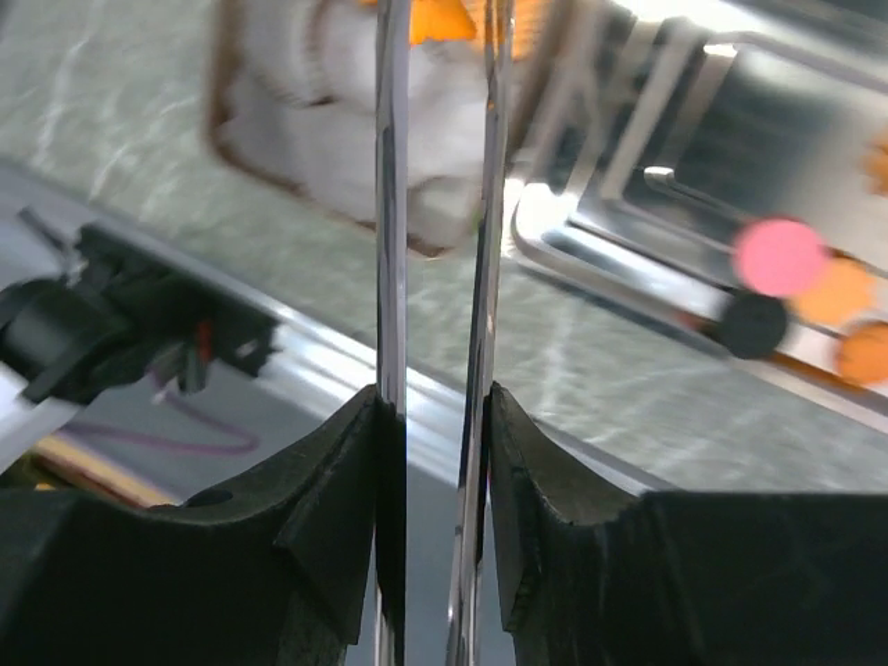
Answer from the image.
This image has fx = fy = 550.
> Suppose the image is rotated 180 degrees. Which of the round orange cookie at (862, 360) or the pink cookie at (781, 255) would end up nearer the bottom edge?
the pink cookie
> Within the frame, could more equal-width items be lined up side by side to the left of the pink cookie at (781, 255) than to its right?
yes
